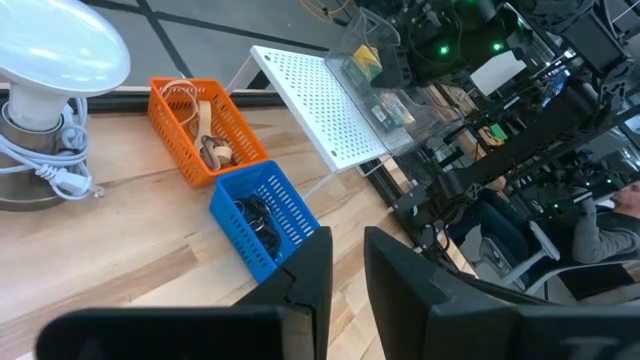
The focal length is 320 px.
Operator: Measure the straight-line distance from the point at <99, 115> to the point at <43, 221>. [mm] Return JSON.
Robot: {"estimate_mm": 155}
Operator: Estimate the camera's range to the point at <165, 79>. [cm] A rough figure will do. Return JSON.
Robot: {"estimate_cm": 42}
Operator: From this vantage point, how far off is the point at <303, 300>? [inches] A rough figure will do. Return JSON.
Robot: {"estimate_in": 2}
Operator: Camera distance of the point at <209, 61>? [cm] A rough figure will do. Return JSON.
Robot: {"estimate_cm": 213}
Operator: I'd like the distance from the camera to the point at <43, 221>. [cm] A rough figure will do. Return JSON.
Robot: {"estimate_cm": 30}
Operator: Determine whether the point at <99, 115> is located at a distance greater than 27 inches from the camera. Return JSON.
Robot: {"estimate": false}
